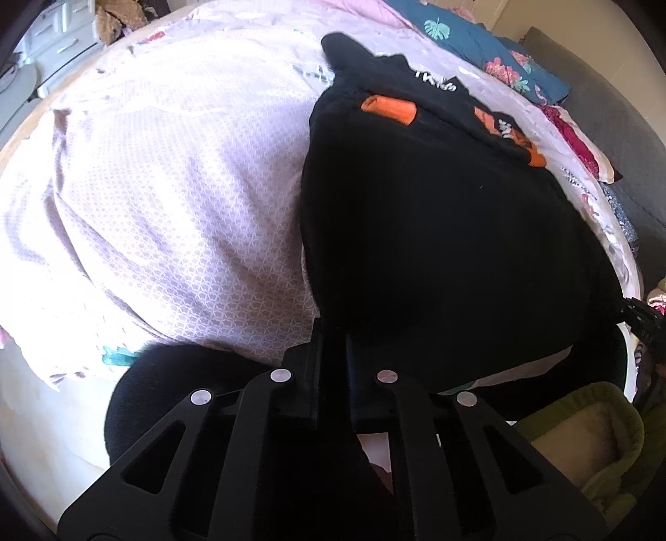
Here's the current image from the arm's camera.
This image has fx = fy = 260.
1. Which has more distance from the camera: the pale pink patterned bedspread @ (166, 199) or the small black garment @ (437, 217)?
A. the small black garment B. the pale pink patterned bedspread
A.
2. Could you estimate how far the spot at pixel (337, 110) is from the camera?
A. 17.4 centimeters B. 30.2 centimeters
A.
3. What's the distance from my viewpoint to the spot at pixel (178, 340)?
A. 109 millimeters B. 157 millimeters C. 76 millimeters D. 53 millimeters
A.
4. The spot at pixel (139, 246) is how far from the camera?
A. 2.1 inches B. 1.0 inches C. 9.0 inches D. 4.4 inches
D.
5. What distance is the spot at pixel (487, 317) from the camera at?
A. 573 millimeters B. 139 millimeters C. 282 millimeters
B.
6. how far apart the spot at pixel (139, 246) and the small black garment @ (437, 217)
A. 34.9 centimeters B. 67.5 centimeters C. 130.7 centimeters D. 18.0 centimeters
D.
